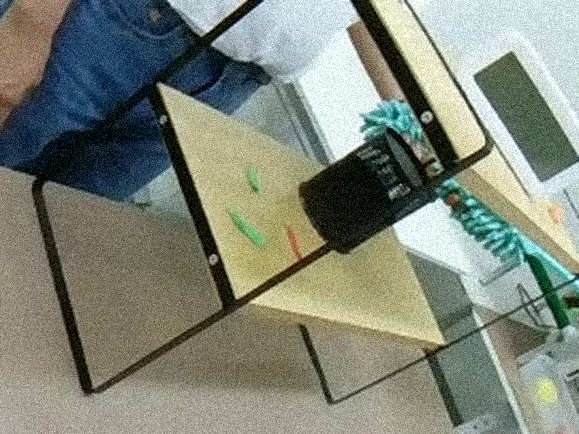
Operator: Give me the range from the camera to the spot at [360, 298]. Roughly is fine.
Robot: Maybe 706 mm.
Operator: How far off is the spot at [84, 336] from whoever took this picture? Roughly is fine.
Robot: Around 622 mm.
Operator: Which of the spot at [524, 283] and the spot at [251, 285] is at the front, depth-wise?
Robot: The spot at [251, 285] is closer.
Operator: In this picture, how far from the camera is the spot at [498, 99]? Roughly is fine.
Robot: It's roughly 617 mm from the lens.
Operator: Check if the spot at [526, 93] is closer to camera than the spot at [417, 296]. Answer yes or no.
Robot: Yes
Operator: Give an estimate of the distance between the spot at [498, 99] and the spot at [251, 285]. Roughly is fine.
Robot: 256 mm or so.
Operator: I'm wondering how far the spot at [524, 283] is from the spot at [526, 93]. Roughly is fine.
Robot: It's about 1961 mm.
